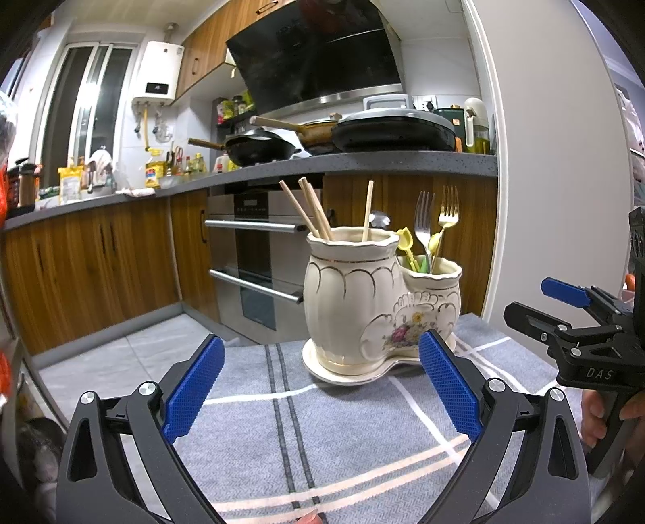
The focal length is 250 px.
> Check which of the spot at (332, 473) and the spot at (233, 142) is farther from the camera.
the spot at (233, 142)
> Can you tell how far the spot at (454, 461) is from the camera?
133 mm
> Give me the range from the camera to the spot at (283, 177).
746 mm
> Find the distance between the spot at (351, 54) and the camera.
812 mm
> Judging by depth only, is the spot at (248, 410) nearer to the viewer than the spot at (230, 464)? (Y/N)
N
